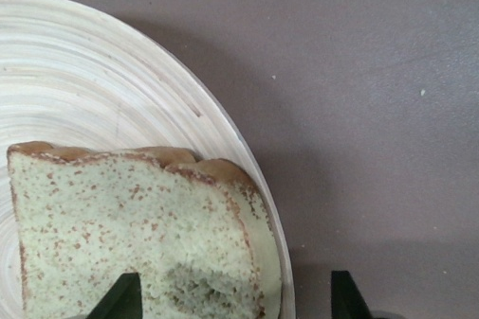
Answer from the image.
fingers to the bread how far
(Unit: cm) Answer in JSON. Answer: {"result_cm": 4.4}
